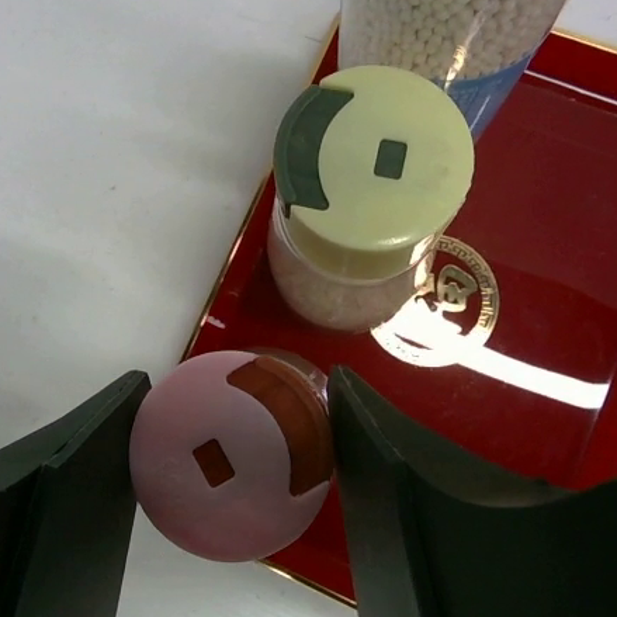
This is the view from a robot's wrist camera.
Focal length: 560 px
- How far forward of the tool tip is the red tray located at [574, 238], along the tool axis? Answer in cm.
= 8.8
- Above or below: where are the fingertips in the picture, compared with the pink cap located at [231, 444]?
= above
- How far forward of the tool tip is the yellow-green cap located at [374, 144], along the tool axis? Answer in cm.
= 3.4
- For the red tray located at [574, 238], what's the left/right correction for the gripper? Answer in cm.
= right: 13.8
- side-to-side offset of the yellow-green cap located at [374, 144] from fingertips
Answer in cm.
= right: 3.3
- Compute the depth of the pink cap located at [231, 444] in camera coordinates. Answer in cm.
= 11.8
